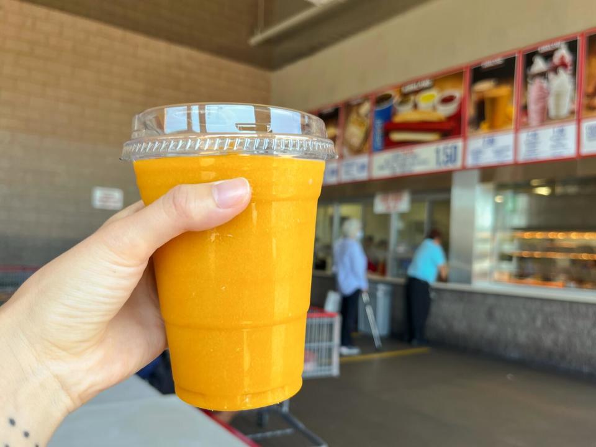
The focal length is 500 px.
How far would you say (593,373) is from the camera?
5.62m

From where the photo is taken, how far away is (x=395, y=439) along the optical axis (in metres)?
3.70

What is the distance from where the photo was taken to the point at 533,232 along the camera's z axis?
7.29 meters

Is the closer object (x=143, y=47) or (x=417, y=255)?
(x=417, y=255)

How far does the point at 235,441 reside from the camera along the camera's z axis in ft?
5.31

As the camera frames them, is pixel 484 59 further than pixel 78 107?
No

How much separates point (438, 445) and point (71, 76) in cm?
752

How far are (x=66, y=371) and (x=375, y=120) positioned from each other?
7733mm

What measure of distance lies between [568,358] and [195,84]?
24.0ft

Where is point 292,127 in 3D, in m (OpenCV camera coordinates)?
(-0.01, -0.14, 0.75)

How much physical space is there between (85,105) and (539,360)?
25.1 feet

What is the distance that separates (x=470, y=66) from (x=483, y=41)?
0.33 meters

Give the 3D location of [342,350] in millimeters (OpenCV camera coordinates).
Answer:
(575, 1645, 6492)

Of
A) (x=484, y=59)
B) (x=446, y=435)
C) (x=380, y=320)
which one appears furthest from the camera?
(x=380, y=320)

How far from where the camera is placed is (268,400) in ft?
2.41

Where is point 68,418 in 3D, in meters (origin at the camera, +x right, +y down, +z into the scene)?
(-0.83, 0.70, 1.82)

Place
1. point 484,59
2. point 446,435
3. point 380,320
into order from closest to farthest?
1. point 446,435
2. point 484,59
3. point 380,320

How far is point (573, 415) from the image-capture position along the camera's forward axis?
4324mm

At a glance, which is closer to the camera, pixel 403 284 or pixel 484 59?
pixel 484 59

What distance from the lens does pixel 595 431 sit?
3961 millimetres

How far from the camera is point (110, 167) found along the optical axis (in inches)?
334

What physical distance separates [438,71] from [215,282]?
23.7ft

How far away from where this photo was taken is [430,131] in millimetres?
7270
